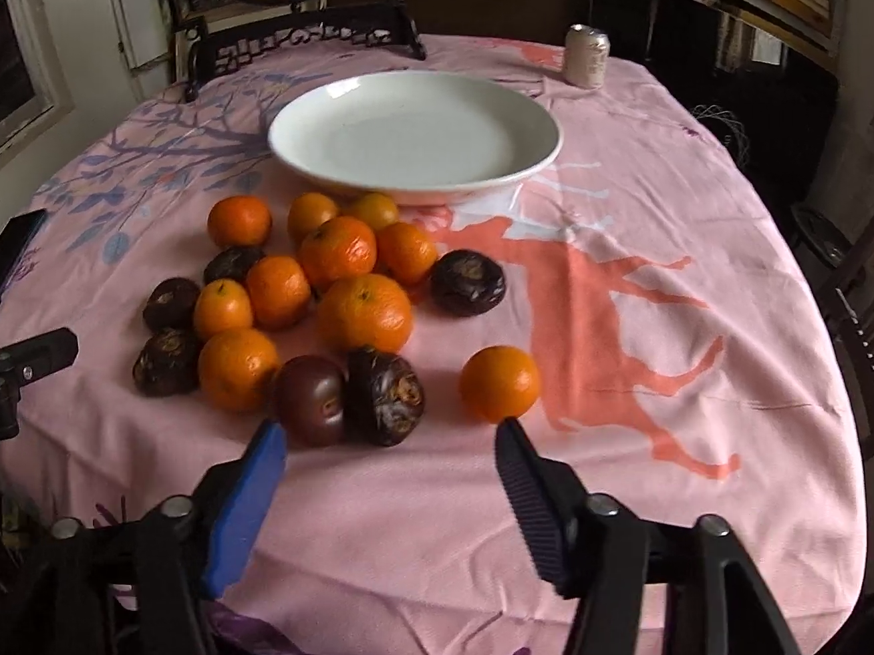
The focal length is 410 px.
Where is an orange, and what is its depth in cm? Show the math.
Location: (361, 310)
Opposite edges: (318, 310), (411, 314)
Size in pixels = sqrt((411 - 318)**2 + (314 - 310)**2) = 93 px
Actual size ~ 4.4 cm
Distance = focal length * actual size / size in pixels = 410 * 4.4 / 93 = 19.4 cm
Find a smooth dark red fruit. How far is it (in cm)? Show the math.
Location: (309, 386)
Opposite edges: (308, 445), (309, 355)
Size in pixels = sqrt((309 - 308)**2 + (445 - 355)**2) = 90 px
Actual size ~ 3.8 cm
Distance = focal length * actual size / size in pixels = 410 * 3.8 / 90 = 17.3 cm
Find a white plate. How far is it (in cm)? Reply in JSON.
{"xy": [409, 135], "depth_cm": 35.4}
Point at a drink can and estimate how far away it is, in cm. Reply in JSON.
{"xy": [587, 49], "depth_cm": 42.4}
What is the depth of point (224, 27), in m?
1.154
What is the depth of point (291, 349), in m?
0.216
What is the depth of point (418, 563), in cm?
13.7
